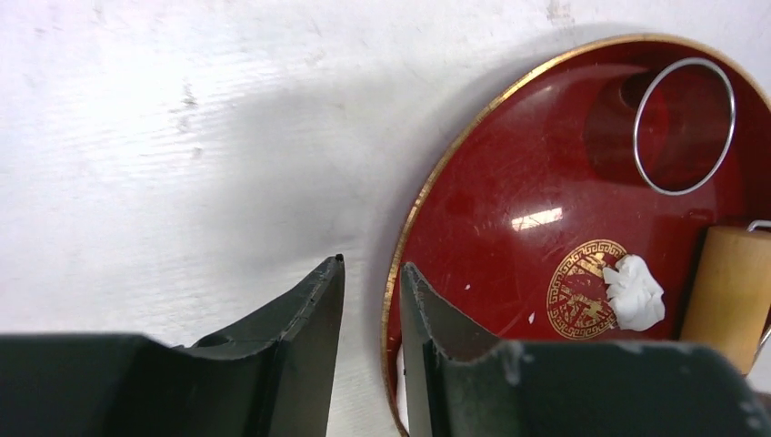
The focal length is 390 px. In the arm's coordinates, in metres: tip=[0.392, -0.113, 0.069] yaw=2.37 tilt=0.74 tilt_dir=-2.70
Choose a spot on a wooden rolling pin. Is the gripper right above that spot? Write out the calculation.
Wooden rolling pin: at (726, 313)
Spot straight below the gripper: (341, 234)
Gap right in the picture ~ 0.247 m
Gap up in the picture ~ -0.062 m
Picture right, in the arm's axes = (cos(yaw), sin(yaw)) = (cos(2.37), sin(2.37)) = (-0.717, 0.697)
Picture up, in the arm's axes = (-sin(yaw), cos(yaw)) = (-0.697, -0.717)
Move = gap right * picture right + gap up * picture up = 0.247 * (-0.717, 0.697) + (-0.062) * (-0.697, -0.717) = (-0.134, 0.217) m
Goal = tip + move = (0.392, -0.113) + (-0.134, 0.217) = (0.258, 0.104) m
Length of the move = sqrt((-0.134)**2 + 0.217**2) = 0.255 m
Lined up (within 0.02 m)? 0.255 >= 0.02, so no
